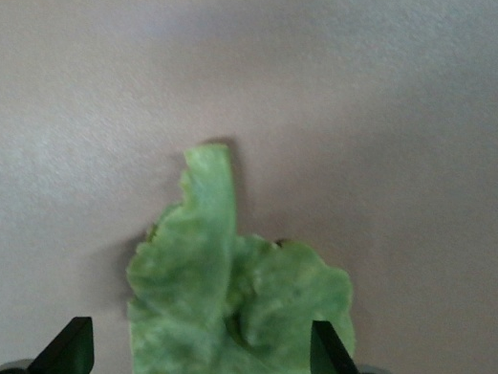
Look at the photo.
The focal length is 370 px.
(1) Tell me the end-effector-frame translation to the lettuce at (227, 314). Answer in cm.
Solution: 1 cm to the right; 1 cm up; 0 cm forward
